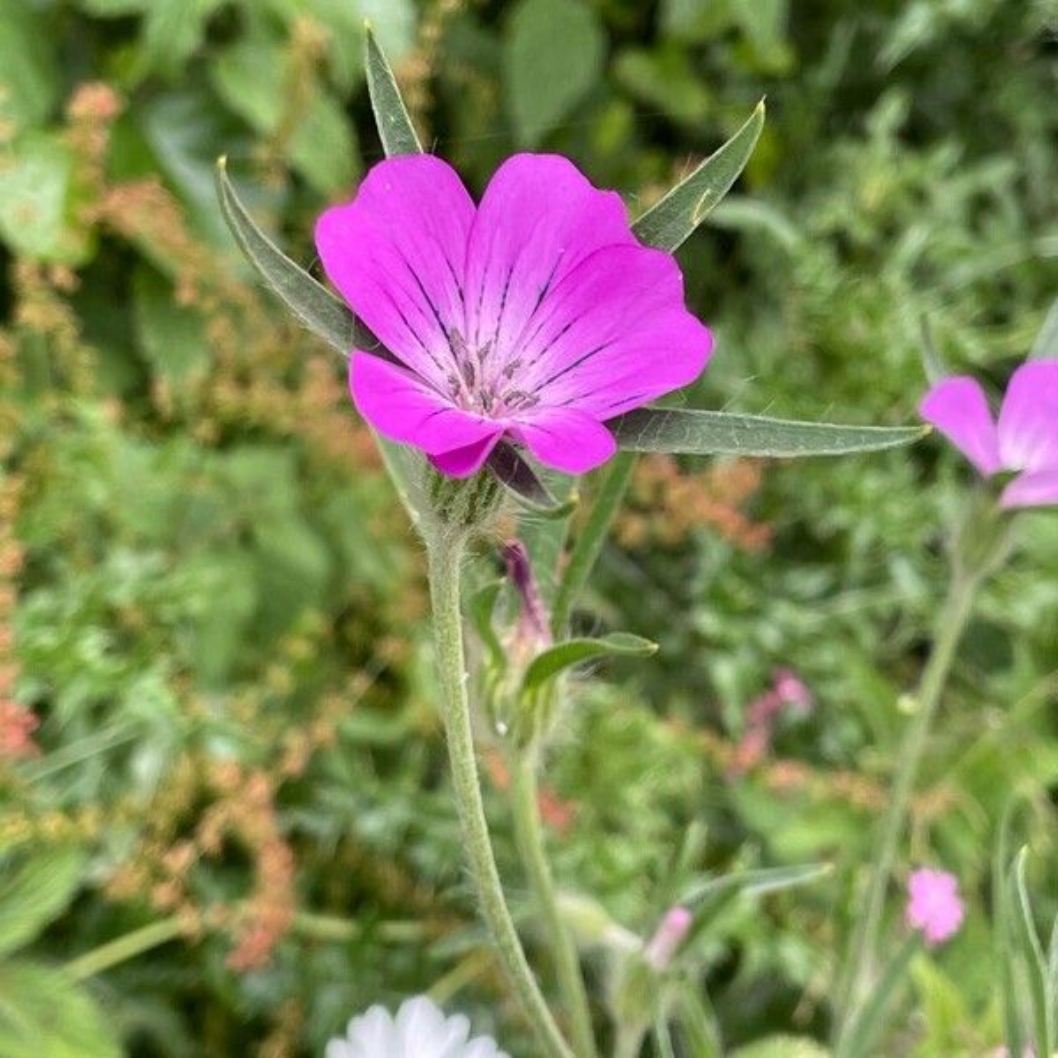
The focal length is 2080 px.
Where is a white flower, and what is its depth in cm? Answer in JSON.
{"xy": [411, 1035], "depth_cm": 25.5}
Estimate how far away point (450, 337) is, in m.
0.231
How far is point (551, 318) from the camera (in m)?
0.228
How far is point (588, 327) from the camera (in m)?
0.227
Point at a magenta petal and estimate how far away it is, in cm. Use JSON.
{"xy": [402, 256], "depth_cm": 22.1}
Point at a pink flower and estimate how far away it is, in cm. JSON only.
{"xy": [506, 312], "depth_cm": 23.1}
